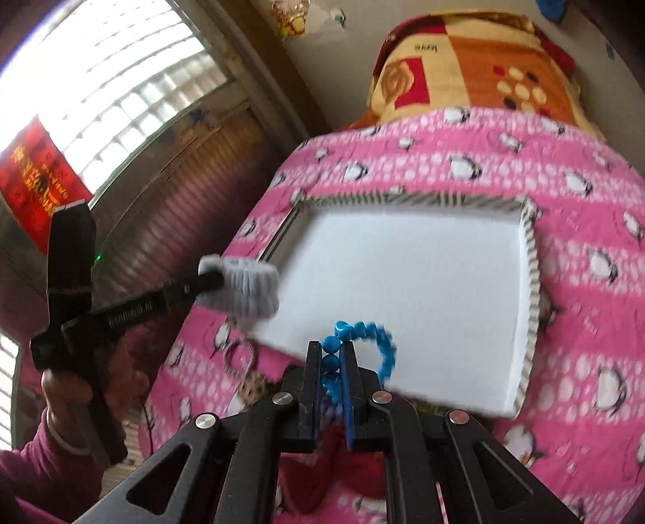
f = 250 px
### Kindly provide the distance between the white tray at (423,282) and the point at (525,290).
11.2 centimetres.

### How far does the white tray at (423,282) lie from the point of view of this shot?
25.0 centimetres.

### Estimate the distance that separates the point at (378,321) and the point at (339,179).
28.8 centimetres.

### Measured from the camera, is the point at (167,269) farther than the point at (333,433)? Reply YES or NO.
YES.

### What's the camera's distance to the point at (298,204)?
37.8 centimetres.

